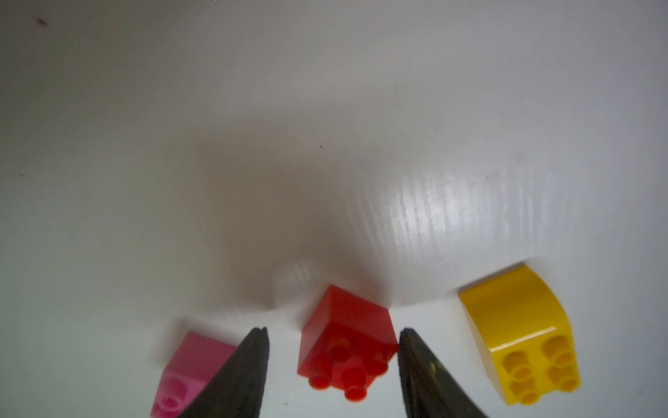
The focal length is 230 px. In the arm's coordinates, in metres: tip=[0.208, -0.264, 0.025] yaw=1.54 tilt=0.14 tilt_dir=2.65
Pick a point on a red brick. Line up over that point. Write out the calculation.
Red brick: pixel (347, 344)
Spot straight below the gripper: (333, 340)
Gap right in the image ≈ 0.004 m
Gap up in the image ≈ 0.009 m
Image right, in the arm's axes = (cos(yaw), sin(yaw)) = (cos(1.54), sin(1.54)) = (0.031, 1.000)
Image up, in the arm's axes = (-sin(yaw), cos(yaw)) = (-1.000, 0.031)
Move = gap right · image right + gap up · image up = 0.004 · (0.031, 1.000) + 0.009 · (-1.000, 0.031) = (-0.009, 0.004) m
Target = tip + move = (0.208, -0.264) + (-0.009, 0.004) = (0.199, -0.260) m
Distance to move = √((-0.009)² + 0.004²) = 0.010 m
Already lined up (within 0.02 m)? 0.010 < 0.02, so yes
